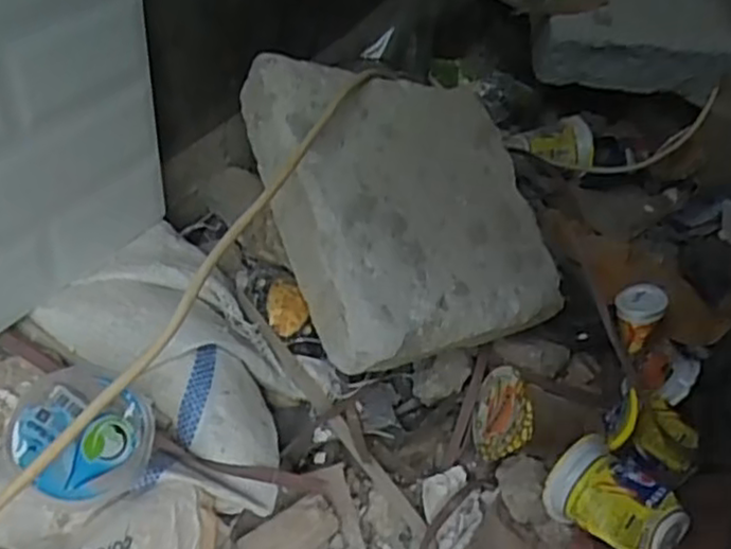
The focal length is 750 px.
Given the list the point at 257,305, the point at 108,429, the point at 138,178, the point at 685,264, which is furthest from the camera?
the point at 685,264

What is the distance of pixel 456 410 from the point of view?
2.088 ft

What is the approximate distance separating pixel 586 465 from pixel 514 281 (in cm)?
15.2

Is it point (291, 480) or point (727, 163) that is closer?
point (291, 480)

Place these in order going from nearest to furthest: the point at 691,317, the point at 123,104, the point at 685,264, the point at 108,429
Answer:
the point at 108,429 → the point at 123,104 → the point at 691,317 → the point at 685,264

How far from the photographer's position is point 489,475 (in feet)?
2.003

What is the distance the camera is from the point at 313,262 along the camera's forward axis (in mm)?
548

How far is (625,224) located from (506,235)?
1.040 feet

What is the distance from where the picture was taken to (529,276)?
60.2 cm

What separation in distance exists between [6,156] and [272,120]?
189 millimetres

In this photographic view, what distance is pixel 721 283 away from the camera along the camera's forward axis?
780 mm

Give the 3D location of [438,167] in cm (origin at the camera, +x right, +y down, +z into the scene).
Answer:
(5.8, -8.5, 59.9)

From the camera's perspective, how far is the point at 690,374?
25.53 inches

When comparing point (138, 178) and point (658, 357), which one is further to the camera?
point (658, 357)

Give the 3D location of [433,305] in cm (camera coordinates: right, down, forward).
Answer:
(5.0, 2.3, 54.9)

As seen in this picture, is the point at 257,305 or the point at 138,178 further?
the point at 257,305

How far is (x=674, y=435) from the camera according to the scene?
0.619 meters

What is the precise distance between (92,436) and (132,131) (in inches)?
8.80

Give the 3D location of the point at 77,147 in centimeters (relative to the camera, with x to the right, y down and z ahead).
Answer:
(-18.5, -8.1, 47.9)

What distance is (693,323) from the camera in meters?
0.698

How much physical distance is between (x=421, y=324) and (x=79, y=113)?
0.879 ft

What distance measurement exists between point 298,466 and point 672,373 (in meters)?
0.328

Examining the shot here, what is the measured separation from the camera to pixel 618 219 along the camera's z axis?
0.856 metres
